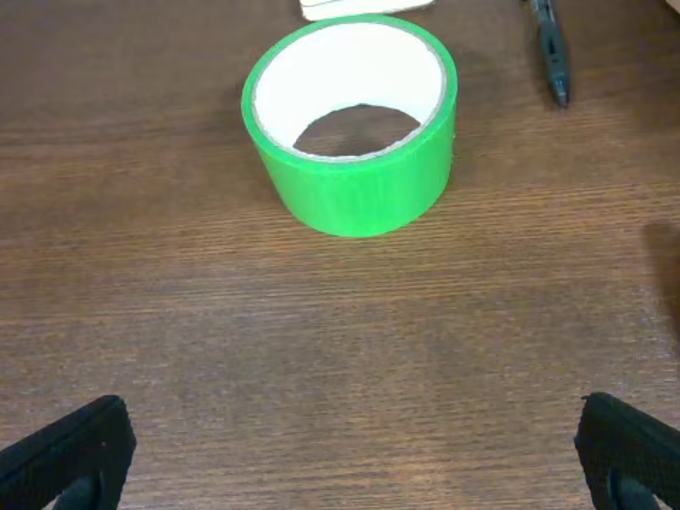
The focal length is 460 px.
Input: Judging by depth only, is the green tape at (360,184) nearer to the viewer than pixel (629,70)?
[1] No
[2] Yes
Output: 2
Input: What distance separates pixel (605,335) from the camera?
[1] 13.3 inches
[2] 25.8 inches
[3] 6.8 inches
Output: 3
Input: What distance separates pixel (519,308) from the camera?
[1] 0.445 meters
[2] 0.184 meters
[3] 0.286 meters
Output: 2
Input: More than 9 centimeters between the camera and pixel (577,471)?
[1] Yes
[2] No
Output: 1
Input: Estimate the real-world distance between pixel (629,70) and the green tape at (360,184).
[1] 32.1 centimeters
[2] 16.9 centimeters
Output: 2
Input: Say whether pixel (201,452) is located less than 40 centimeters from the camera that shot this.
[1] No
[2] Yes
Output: 2
